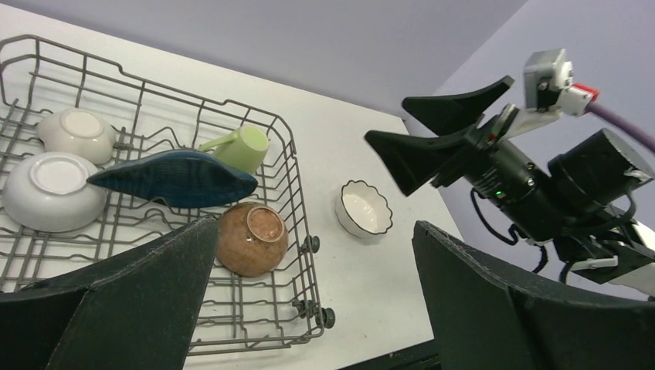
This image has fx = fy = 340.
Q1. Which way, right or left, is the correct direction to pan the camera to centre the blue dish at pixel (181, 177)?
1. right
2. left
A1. 2

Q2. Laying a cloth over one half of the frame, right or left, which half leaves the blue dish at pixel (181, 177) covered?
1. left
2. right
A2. 1

